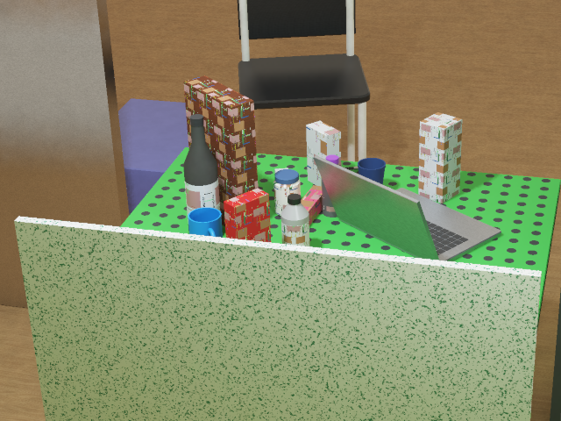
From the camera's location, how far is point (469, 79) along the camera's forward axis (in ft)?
17.535

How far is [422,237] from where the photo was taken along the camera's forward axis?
2.569 metres

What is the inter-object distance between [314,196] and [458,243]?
0.376 m

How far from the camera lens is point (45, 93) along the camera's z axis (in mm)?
3382

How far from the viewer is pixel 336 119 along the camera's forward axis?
499.9 centimetres

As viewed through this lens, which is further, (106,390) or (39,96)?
(39,96)

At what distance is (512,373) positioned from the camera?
7.195ft

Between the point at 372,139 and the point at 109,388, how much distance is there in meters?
2.523

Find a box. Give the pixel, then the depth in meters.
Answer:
(440, 157), 2.830 meters

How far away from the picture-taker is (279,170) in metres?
2.980

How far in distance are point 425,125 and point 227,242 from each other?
78.0 centimetres

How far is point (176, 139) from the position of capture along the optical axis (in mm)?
4271

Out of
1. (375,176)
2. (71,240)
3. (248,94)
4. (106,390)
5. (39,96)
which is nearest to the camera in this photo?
(71,240)

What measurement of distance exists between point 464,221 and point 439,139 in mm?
203

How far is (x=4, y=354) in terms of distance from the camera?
3.544 meters

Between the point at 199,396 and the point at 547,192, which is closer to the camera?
the point at 199,396

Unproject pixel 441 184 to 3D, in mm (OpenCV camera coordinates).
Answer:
(383, -62, 2860)

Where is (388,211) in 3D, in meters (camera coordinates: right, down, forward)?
(0.235, 0.003, 2.604)
